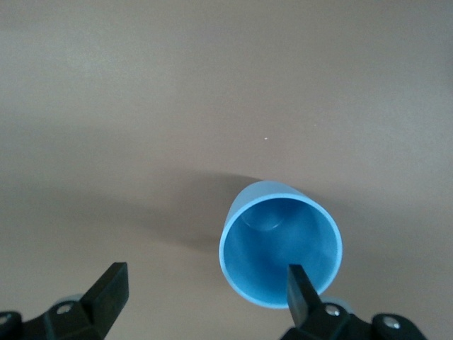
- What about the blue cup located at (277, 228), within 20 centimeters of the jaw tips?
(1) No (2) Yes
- 2
